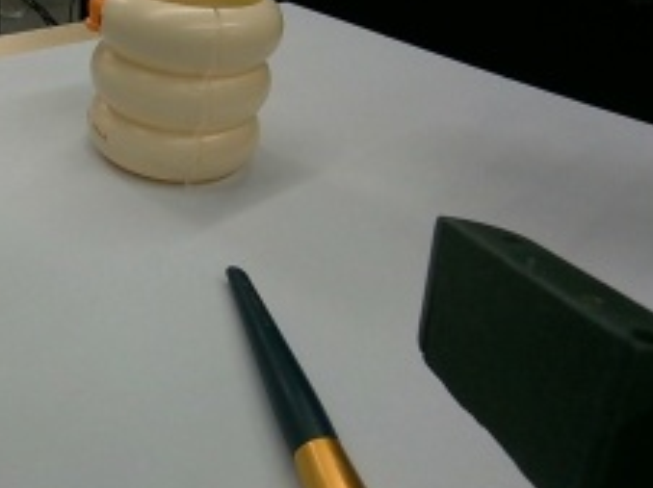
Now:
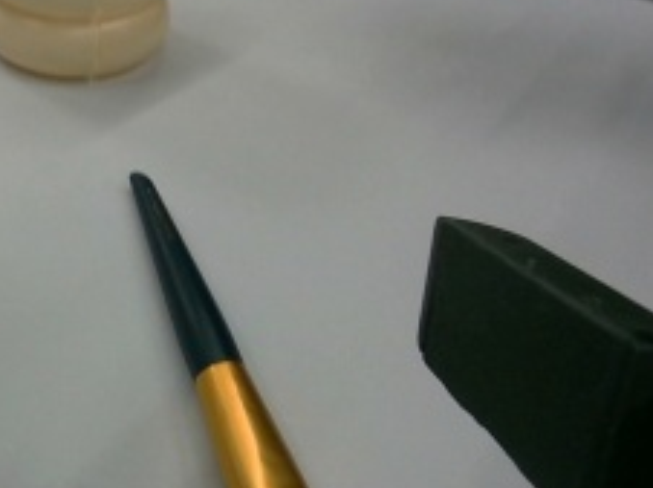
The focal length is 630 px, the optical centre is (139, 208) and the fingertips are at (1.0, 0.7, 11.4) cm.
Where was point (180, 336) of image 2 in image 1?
[276, 411]
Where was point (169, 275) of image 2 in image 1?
[267, 360]
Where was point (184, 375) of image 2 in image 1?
[278, 441]
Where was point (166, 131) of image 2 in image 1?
[258, 233]
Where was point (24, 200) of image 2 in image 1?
[130, 284]
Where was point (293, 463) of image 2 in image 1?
out of view
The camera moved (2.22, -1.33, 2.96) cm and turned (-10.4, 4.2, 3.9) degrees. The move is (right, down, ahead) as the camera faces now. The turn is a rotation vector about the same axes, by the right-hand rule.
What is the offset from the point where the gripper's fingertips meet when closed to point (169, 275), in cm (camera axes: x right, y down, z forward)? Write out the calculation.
Same point in image 1: (267, 360)
Lens distortion: small
Without the rotation = (267, 360) rotated by (10.4, -4.2, -3.9) degrees = (223, 235)
Disparity in x = 223 - 169 = 54 px
Pixels from centre = 223 - 139 = 84 px
Depth = (focal length * move right - pixels from centre * move ahead) / disparity = (630 * 2.22 - 84 * 2.96) / 54 = (1398.6 - 248.64) / 54 = 1149.96 / 54 = 21.3 cm
Right of the camera = (x - centre x) * depth / focal length = (169 - 139) * 21.3 / 630 = 1.0 cm
Down from the camera = (y - centre y) * depth / focal length = (275 - 208) * 21.3 / 630 = 2.3 cm
From the fingertips = (right, down, depth) - fingertips = (1.0, 2.3, 21.3) - (1.0, 0.7, 11.4) = (0.0, 1.6, 9.9) cm
Would closing now pinch that exact spot? no
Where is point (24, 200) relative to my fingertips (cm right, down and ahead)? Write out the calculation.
Same point in image 1: (130, 284)
Lens distortion: small
Without the rotation = (130, 284) rotated by (10.4, -4.2, -3.9) degrees = (85, 171)
Disparity in x = 85 - 24 = 61 px
Pixels from centre = 85 - 139 = -54 px
Depth = (focal length * move right - pixels from centre * move ahead) / disparity = (630 * 2.22 - (-54) * 2.96) / 61 = (1398.6 - (-159.84)) / 61 = 1558.44 / 61 = 25.5 cm
Right of the camera = (x - centre x) * depth / focal length = (24 - 139) * 25.5 / 630 = -4.7 cm
Down from the camera = (y - centre y) * depth / focal length = (200 - 208) * 25.5 / 630 = -0.3 cm
From the fingertips = (right, down, depth) - fingertips = (-4.7, -0.3, 25.5) - (1.0, 0.7, 11.4) = (-5.7, -1.0, 14.1) cm
Would closing now pinch that exact spot? no
